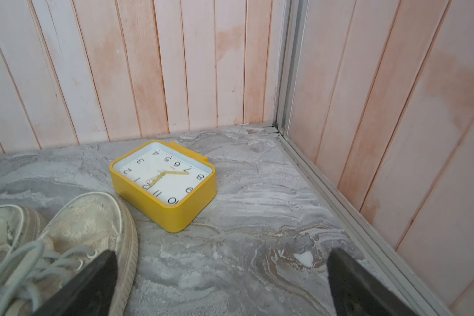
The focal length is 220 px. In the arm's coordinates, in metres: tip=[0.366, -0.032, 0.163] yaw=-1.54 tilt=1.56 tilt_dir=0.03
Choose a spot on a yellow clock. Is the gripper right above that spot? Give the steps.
Yellow clock: pixel (163, 177)
Spot straight below the gripper: below the picture
Gap right in the picture ≈ -0.092 m
Gap up in the picture ≈ 0.195 m
Picture right, in the arm's axes = (cos(yaw), sin(yaw)) = (cos(-1.54), sin(-1.54)) = (0.031, -1.000)
Picture up, in the arm's axes = (-sin(yaw), cos(yaw)) = (1.000, 0.031)
Move = gap right × picture right + gap up × picture up = -0.092 × (0.031, -1.000) + 0.195 × (1.000, 0.031) = (0.192, 0.098) m
New position = tip + move = (0.366, -0.032) + (0.192, 0.098) = (0.558, 0.066) m
Distance to move = √(0.192² + 0.098²) = 0.216 m
Lined up (within 0.02 m)? 0.216 ≥ 0.02, so no
